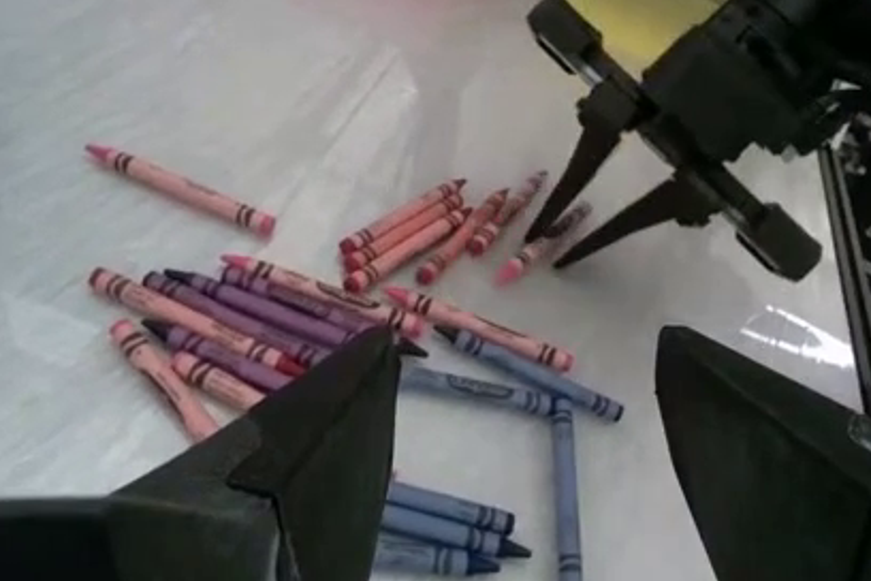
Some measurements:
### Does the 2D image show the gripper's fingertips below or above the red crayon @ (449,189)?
Below.

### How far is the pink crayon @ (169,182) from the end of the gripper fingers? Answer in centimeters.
25.7

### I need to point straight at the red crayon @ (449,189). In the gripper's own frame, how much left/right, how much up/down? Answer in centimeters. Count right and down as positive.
(-1.8, 4.5)

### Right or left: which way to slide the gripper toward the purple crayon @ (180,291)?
left

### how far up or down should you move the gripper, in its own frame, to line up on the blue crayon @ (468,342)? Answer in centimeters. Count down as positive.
9.1

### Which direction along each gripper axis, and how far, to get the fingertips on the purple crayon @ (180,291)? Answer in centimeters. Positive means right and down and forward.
(-12.4, 5.7, 15.7)

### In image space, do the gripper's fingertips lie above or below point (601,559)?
Above.

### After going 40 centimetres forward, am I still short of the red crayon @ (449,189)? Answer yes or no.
No.

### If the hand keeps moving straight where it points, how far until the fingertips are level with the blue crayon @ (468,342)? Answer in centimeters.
17.8

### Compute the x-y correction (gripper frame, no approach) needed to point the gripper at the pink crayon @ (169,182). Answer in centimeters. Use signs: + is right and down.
(-14.5, 2.6)

